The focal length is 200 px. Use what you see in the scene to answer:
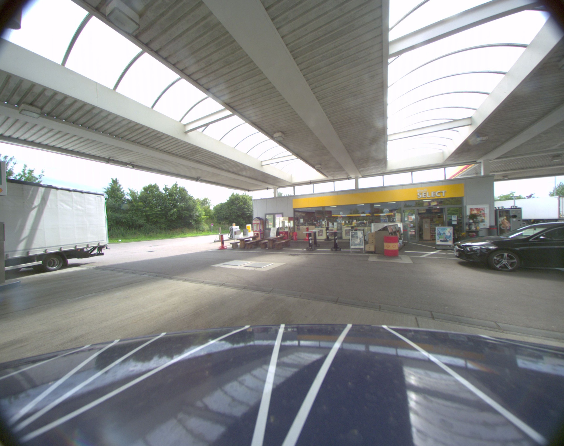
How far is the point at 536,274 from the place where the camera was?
6.03 metres

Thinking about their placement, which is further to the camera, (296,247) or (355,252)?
(296,247)

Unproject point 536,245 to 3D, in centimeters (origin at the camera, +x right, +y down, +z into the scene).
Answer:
(723, 57, 566)

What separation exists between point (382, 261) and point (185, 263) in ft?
30.3

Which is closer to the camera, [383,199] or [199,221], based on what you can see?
[383,199]

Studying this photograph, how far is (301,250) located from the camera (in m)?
12.6

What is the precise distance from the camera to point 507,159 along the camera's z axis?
11.5 metres

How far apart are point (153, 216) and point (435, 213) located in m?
34.1

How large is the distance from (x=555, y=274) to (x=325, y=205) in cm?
1156

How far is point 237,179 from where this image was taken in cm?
1400

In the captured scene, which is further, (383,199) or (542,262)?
(383,199)

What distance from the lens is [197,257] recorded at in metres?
11.7

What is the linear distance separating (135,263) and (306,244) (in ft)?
35.0

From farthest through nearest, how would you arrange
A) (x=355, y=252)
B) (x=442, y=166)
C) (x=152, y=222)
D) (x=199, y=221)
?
1. (x=199, y=221)
2. (x=152, y=222)
3. (x=442, y=166)
4. (x=355, y=252)

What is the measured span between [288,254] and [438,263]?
689 cm

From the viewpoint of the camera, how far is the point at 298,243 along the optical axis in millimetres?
15803

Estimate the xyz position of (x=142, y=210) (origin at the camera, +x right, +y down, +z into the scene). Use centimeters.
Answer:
(-1947, -198, 2746)

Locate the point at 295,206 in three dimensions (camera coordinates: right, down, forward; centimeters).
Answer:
(107, -159, 1726)

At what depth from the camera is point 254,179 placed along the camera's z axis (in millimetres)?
14589

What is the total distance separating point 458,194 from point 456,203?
238 cm

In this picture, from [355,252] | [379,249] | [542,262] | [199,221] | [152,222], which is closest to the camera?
[542,262]

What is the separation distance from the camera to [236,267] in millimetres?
8187

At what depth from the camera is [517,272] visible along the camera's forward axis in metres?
5.95
